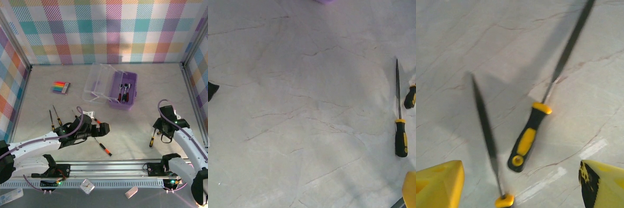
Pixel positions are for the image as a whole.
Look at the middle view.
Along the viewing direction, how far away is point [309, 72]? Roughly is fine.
24 cm
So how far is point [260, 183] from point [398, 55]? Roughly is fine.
34 cm
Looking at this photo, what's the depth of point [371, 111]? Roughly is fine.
32 cm
